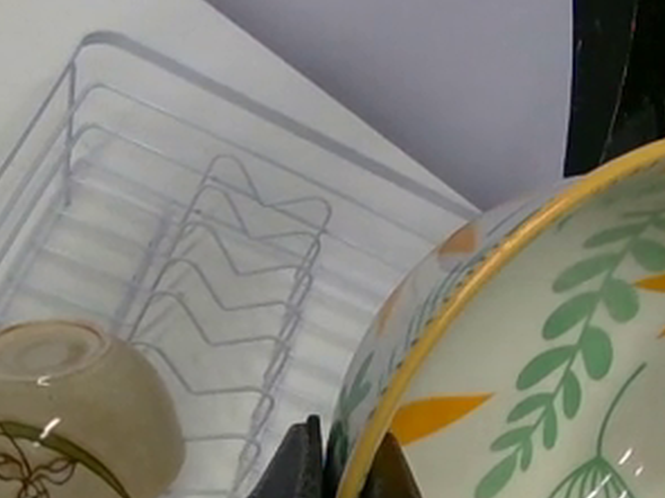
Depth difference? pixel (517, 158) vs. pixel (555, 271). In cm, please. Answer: 63.0 centimetres
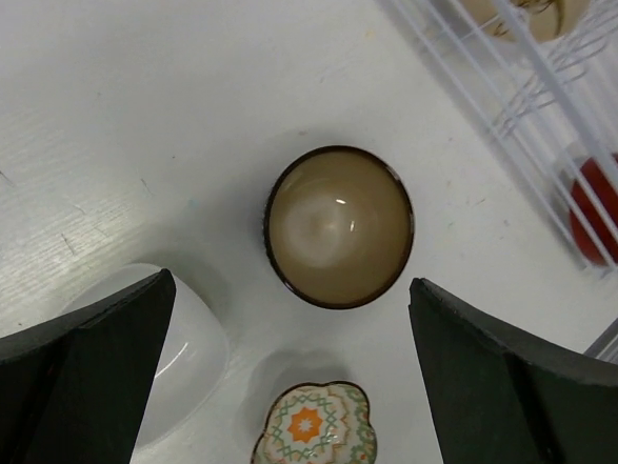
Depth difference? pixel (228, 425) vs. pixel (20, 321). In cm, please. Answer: 4.8 centimetres
